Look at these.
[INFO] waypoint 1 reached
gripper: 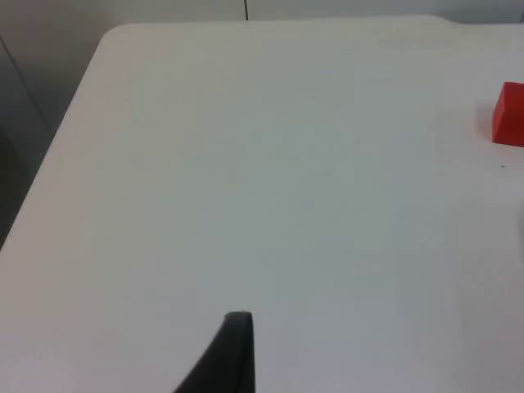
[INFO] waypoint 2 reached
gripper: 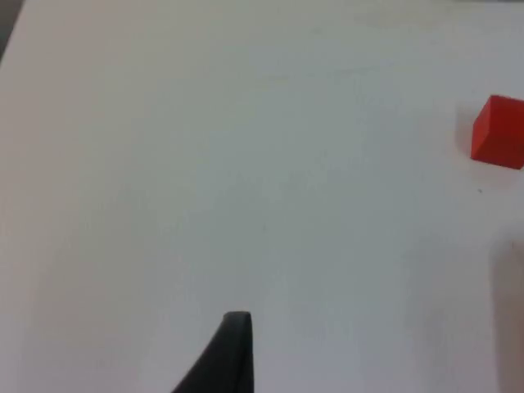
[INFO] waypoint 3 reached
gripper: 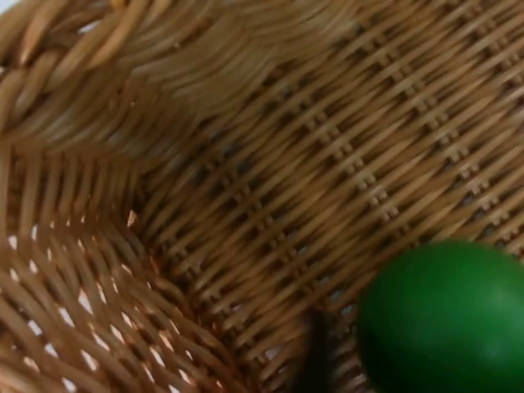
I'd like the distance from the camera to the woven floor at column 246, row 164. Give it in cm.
14.0 centimetres

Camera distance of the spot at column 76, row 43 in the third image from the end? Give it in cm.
81.7 centimetres

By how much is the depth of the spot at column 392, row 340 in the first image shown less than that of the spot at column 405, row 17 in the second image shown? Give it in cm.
18.7 centimetres

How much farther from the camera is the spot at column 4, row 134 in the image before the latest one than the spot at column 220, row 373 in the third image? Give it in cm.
38.1 centimetres

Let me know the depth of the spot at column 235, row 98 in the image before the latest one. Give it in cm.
54.1 centimetres

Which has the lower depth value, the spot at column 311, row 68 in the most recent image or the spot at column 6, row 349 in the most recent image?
The spot at column 6, row 349 in the most recent image

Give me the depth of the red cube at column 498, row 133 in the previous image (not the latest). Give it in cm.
46.7 centimetres

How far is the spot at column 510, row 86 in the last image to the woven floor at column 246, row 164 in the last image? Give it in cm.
7.6 centimetres

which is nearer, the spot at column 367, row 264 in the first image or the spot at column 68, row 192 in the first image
The spot at column 367, row 264 in the first image

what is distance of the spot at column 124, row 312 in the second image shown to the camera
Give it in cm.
42.5 centimetres

